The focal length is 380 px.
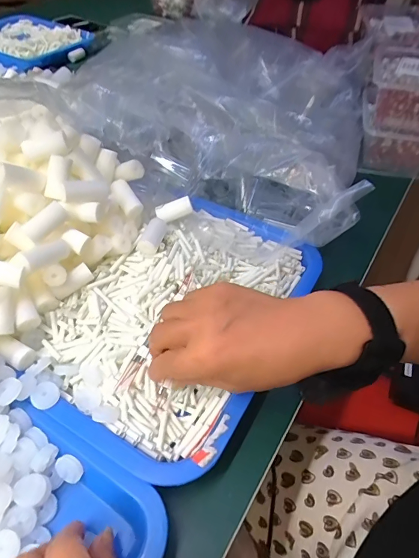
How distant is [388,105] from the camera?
0.577 m

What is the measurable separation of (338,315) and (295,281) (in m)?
0.126

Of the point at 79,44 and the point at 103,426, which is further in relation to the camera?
the point at 79,44

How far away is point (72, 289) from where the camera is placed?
1.220ft

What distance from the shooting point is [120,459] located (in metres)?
0.278

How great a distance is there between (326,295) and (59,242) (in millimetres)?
238

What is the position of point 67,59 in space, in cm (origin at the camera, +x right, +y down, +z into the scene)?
(-30.4, -47.0, 82.4)

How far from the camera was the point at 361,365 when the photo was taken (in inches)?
11.09

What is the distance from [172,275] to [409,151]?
43.6 cm

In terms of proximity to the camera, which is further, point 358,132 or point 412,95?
point 358,132

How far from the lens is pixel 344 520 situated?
16.63 inches

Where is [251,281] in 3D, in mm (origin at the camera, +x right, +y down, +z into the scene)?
(44, 2, 396)

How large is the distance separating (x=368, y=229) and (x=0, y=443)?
60.4cm

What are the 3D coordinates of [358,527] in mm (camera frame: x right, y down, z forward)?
(158, 263, 408)

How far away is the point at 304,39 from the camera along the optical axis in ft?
2.880

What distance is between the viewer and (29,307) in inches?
13.24

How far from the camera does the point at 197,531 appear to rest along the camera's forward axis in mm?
279

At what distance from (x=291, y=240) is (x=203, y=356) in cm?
22.5

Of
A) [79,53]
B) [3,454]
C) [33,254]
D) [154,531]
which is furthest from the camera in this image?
[79,53]

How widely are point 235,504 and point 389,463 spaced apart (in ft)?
0.838

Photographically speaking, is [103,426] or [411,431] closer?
[103,426]

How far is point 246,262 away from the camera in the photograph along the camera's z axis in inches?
16.49

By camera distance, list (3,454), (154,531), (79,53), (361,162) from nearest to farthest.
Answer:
(154,531)
(3,454)
(361,162)
(79,53)
